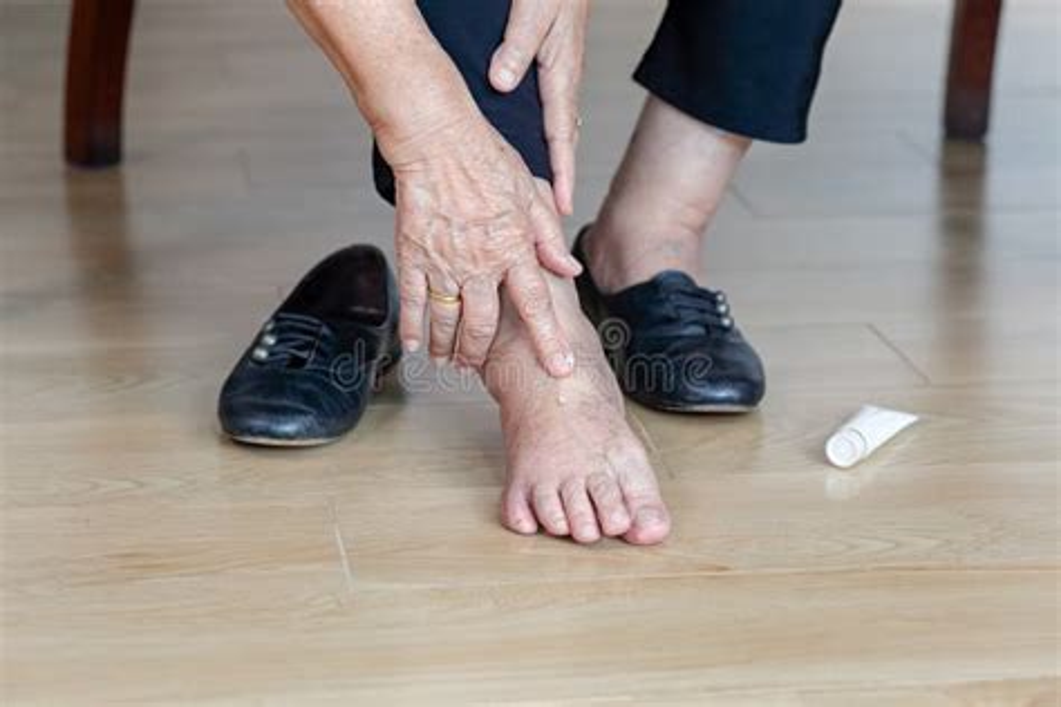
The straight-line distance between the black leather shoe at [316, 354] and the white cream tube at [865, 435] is 0.4 metres.
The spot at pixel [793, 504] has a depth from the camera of 2.0 metres.
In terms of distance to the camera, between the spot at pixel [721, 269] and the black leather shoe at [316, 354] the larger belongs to the spot at pixel [721, 269].
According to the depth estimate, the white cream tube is 2.0 metres from the camera.
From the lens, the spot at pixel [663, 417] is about 2.1 metres away.
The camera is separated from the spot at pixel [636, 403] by 2.1 metres.
